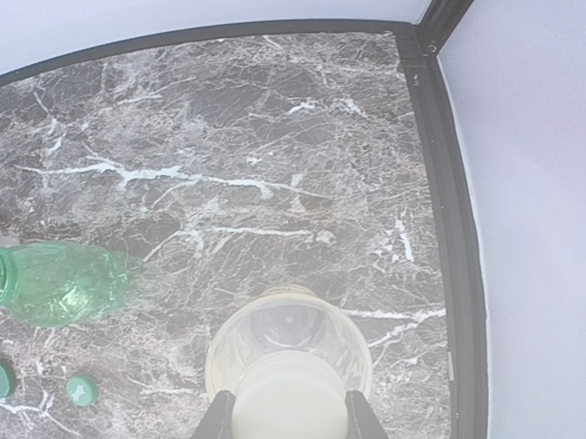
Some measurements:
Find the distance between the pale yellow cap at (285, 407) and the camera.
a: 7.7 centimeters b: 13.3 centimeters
a
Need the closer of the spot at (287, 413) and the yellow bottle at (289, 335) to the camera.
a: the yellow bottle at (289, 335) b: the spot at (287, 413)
b
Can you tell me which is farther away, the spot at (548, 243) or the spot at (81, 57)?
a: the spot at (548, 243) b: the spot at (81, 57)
b
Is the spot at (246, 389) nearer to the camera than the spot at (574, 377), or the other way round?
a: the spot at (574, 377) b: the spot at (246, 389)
b
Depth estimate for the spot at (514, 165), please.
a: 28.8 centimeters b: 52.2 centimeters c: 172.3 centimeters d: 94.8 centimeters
a
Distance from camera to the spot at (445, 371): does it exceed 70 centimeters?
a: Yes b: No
b
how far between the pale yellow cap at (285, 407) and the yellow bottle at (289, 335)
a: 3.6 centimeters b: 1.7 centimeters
a
